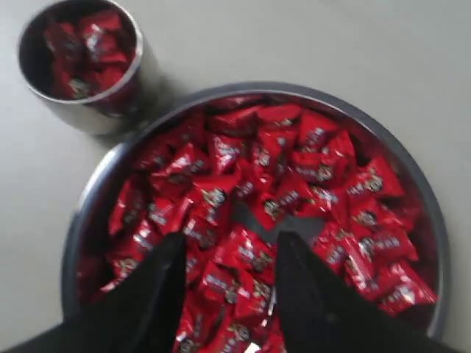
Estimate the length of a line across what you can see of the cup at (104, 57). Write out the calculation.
True size ≈ 6.3 cm
Edge pixels: (36, 95), (143, 36)
Apparent size = √((143 - 36)² + (95 - 36)²) = 122 px
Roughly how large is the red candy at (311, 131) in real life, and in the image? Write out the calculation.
True size ≈ 2.7 cm
Edge pixels: (301, 147), (323, 115)
Apparent size = √((323 - 301)² + (147 - 115)²) = 39 px
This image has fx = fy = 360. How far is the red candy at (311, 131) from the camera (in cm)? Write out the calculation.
Distance from the camera = focal length · true size / apparent size = 360 · 2.7 / 39 = 24.9 cm
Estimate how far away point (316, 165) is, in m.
0.248
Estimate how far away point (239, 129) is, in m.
0.252
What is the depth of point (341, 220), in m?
0.248
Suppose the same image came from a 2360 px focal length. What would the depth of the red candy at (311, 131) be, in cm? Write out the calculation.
Distance from the camera = focal length · true size / apparent size = 2360 · 2.7 / 39 = 163.4 cm
